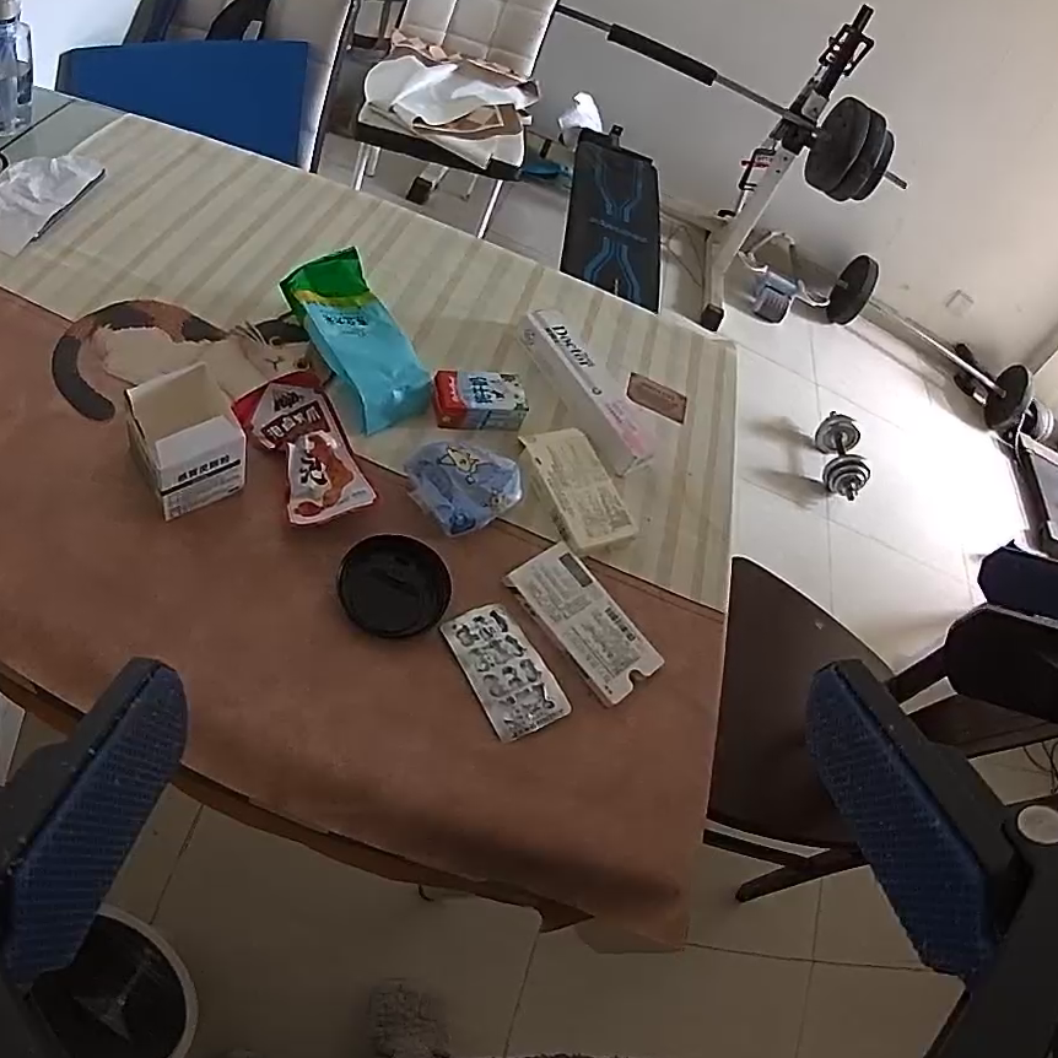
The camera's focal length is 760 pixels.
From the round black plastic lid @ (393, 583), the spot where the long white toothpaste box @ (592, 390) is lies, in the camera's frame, 18.4 centimeters to the right, 16.7 centimeters up and 17.4 centimeters forward.
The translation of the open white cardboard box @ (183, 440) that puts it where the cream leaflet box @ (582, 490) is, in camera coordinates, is 31.9 centimeters to the right, 4.7 centimeters down and 16.8 centimeters forward.
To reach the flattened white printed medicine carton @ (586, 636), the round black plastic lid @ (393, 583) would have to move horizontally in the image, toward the right.
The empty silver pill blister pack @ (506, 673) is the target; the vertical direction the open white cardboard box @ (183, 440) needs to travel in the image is down.
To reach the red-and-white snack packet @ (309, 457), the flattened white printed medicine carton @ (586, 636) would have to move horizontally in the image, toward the left.
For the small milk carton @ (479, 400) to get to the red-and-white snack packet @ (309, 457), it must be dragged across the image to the left.
